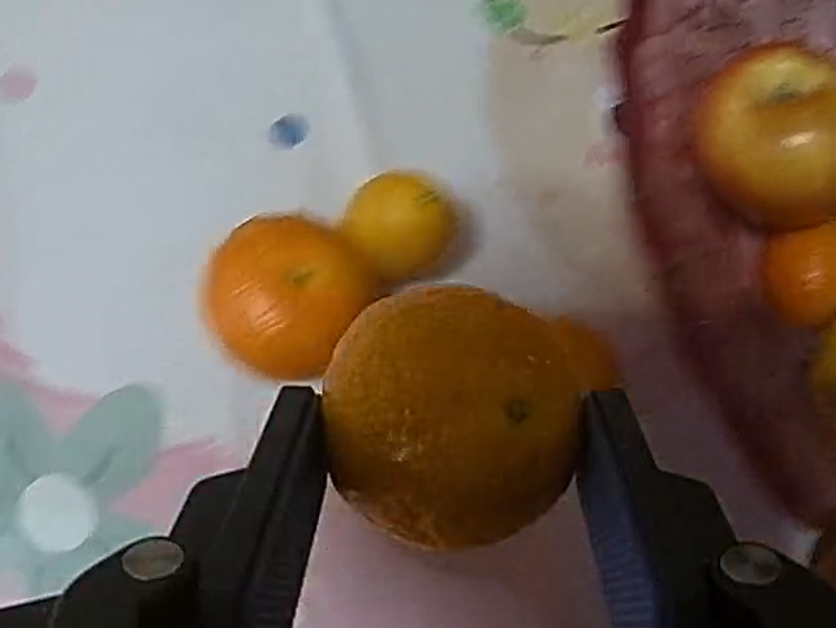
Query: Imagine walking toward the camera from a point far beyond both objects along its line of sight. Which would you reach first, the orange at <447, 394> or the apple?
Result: The apple.
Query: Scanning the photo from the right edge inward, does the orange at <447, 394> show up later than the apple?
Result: Yes.
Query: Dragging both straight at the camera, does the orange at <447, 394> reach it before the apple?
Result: Yes.
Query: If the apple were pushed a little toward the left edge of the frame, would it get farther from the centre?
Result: No.
